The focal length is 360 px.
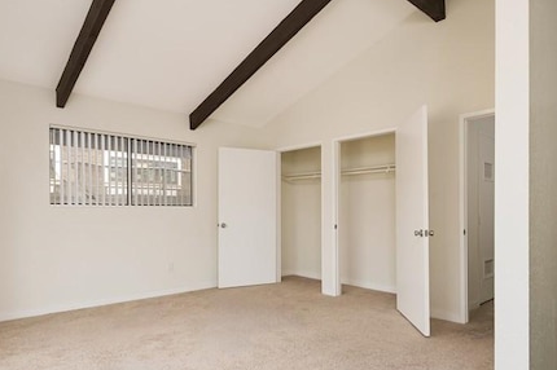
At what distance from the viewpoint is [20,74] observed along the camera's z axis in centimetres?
344

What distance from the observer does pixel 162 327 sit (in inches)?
121

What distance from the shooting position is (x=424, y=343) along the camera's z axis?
9.05 ft

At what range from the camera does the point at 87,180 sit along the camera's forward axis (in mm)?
3934

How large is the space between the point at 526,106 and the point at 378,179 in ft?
11.2

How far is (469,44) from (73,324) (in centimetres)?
448

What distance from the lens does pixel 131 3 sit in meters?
3.01

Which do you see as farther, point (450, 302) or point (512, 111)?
point (450, 302)

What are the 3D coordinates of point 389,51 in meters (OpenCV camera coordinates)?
(1.19, -1.44, 4.07)

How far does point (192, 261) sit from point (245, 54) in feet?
8.56

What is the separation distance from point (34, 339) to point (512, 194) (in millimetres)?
3407

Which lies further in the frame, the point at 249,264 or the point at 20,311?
the point at 249,264

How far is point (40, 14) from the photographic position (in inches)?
115

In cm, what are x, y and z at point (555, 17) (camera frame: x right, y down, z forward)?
(126, -76, 175)

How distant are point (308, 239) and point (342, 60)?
270cm

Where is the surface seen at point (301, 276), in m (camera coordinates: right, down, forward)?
(0.35, 1.48, 5.67)

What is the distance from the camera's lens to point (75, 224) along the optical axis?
3754 millimetres

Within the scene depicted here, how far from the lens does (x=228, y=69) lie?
13.4 ft

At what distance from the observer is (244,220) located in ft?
16.2

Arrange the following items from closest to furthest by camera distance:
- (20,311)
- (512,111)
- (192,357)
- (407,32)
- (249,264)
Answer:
(512,111) → (192,357) → (20,311) → (407,32) → (249,264)

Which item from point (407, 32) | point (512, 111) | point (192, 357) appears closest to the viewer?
point (512, 111)

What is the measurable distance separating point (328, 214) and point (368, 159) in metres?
1.02
